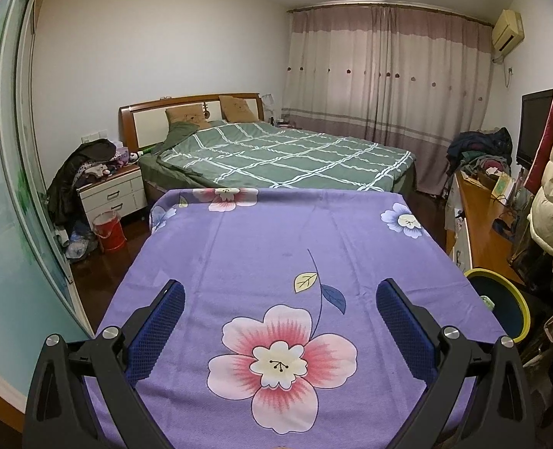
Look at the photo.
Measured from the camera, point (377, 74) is 2.41 m away.
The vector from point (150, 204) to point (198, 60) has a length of 1.68 m.
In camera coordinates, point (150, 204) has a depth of 1.82 m.
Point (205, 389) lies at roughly 0.20 m from the camera.
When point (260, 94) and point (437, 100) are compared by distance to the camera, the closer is point (437, 100).
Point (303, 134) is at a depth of 2.45 m.
